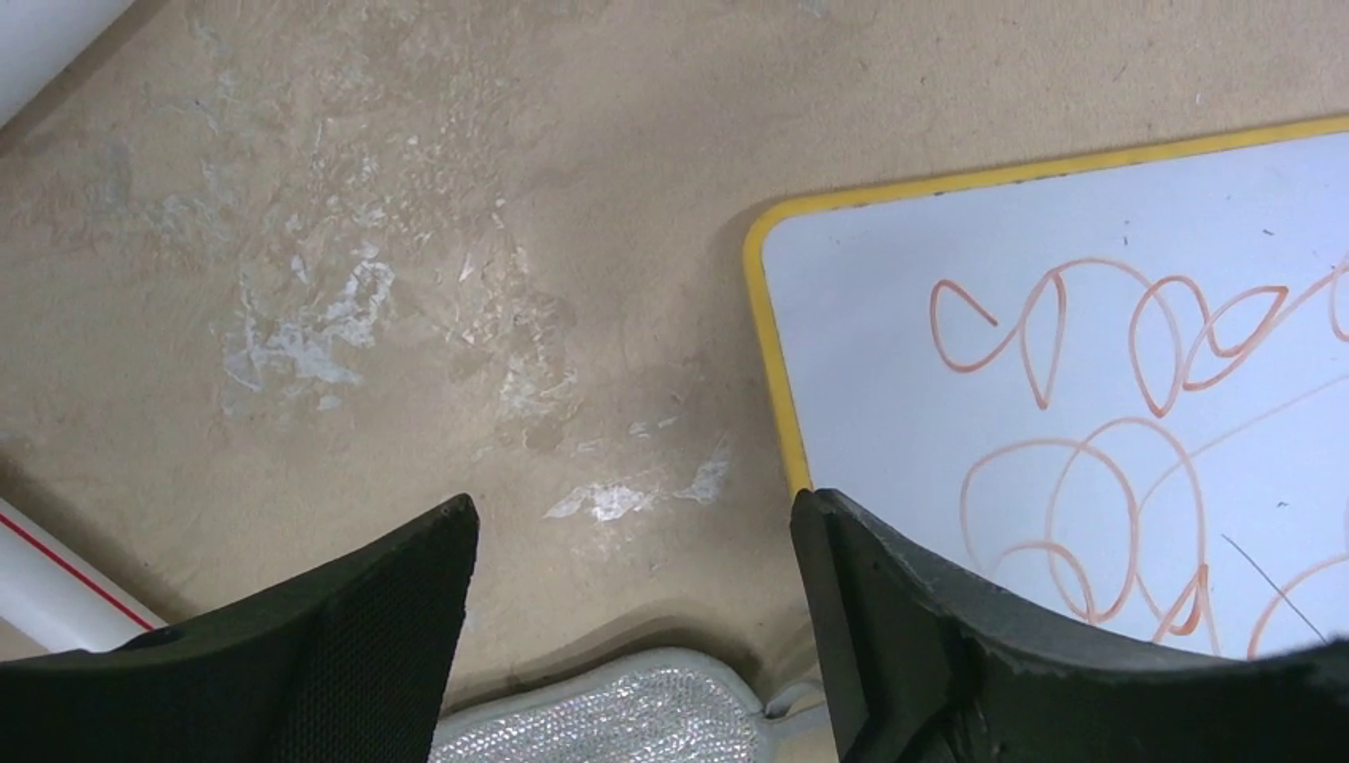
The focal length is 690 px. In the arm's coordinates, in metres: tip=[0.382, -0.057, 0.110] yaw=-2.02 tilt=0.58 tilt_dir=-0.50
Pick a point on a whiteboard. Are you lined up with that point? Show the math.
Whiteboard: at (1055, 342)
Spot straight below the gripper: (650, 385)
Gap right in the image ≈ 0.146 m
Gap up in the image ≈ 0.016 m
Image right, in the arm's axes = (cos(yaw), sin(yaw)) = (cos(-2.02), sin(-2.02)) = (-0.434, -0.901)
Image up, in the arm's axes = (-sin(yaw), cos(yaw)) = (0.901, -0.434)
Move = gap right × image right + gap up × image up = 0.146 × (-0.434, -0.901) + 0.016 × (0.901, -0.434) = (-0.049, -0.138) m
Target = tip + move = (0.382, -0.057) + (-0.049, -0.138) = (0.333, -0.195) m
Length of the move = √((-0.049)² + (-0.138)²) = 0.146 m
Lined up (within 0.02 m)? 0.146 ≥ 0.02, so no
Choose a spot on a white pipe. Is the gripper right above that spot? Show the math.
White pipe: at (62, 603)
Spot straight below the gripper: (650, 385)
Gap right in the image ≈ -0.198 m
Gap up in the image ≈ -0.069 m
Image right, in the arm's axes = (cos(yaw), sin(yaw)) = (cos(-2.02), sin(-2.02)) = (-0.434, -0.901)
Image up, in the arm's axes = (-sin(yaw), cos(yaw)) = (0.901, -0.434)
Move = gap right × image right + gap up × image up = -0.198 × (-0.434, -0.901) + (-0.069) × (0.901, -0.434) = (0.024, 0.208) m
Target = tip + move = (0.382, -0.057) + (0.024, 0.208) = (0.406, 0.151) m
Length of the move = √(0.024² + 0.208²) = 0.209 m
Lined up (within 0.02 m)? 0.209 ≥ 0.02, so no
